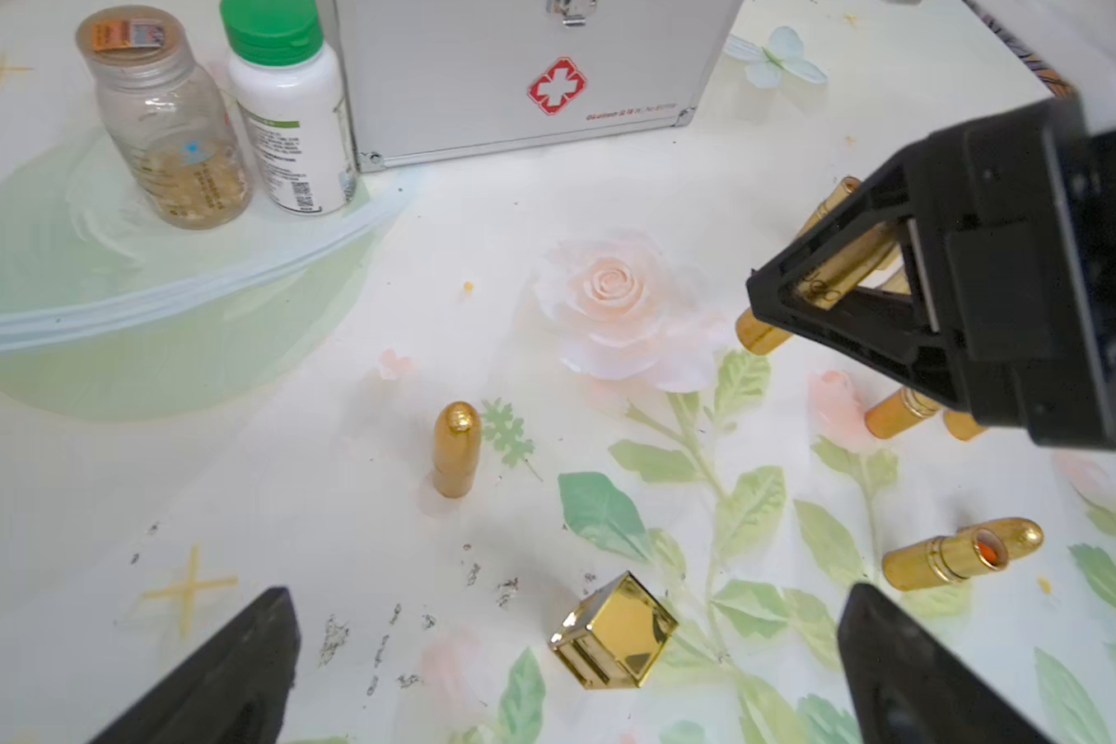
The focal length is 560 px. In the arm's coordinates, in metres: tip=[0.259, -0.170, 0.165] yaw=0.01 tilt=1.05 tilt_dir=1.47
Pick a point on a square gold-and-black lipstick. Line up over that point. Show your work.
Square gold-and-black lipstick: at (611, 629)
Going straight down, the gripper lands at: (502, 661)
Gap right in the image ≈ 0.028 m
Gap up in the image ≈ 0.006 m
Image right, in the arm's axes = (cos(yaw), sin(yaw)) = (cos(0.01), sin(0.01)) = (1.000, 0.010)
Image up, in the arm's axes = (-sin(yaw), cos(yaw)) = (-0.010, 1.000)
Move = gap right × image right + gap up × image up = 0.028 × (1.000, 0.010) + 0.006 × (-0.010, 1.000) = (0.028, 0.006) m
New position = tip + move = (0.259, -0.170) + (0.028, 0.006) = (0.287, -0.164) m
Length of the move = √(0.028² + 0.006²) = 0.029 m
Lined up to begin with (within 0.02 m)? 0.029 ≥ 0.02, so no
